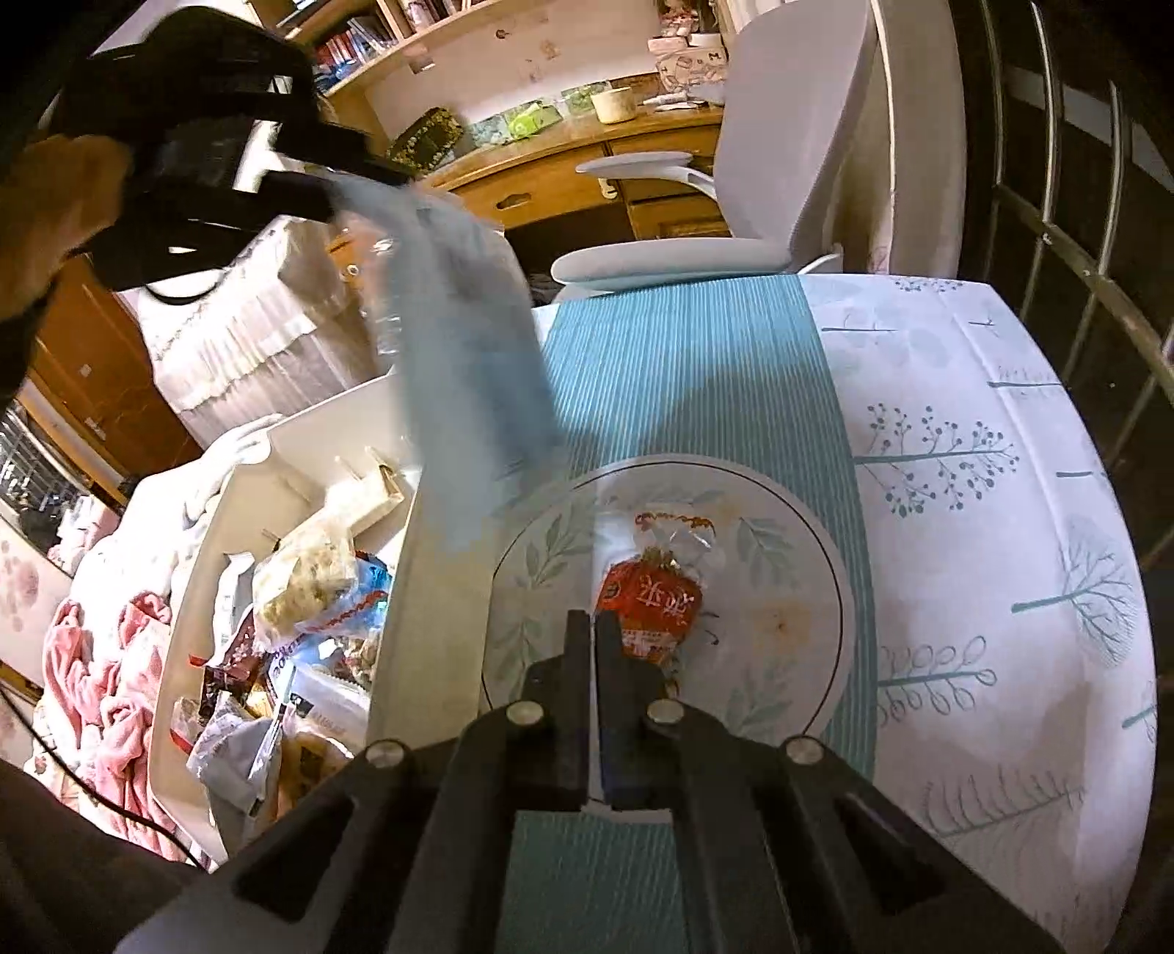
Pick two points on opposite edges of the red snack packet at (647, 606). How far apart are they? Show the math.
True span ≈ 4.5 cm
Edge pixels: (606, 575), (685, 635)
Span in the image = √((685 − 606)² + (635 − 575)²) = 99 px
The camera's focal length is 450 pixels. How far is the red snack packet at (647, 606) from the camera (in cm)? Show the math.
Distance from the camera = focal length × true span / span in the image = 450 × 4.5 / 99 = 20.5 cm
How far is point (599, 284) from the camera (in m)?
0.388
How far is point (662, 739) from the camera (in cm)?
7.4
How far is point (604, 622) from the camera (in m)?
0.114
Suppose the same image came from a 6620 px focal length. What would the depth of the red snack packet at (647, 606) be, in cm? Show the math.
Distance from the camera = focal length × true span / span in the image = 6620 × 4.5 / 99 = 300.9 cm
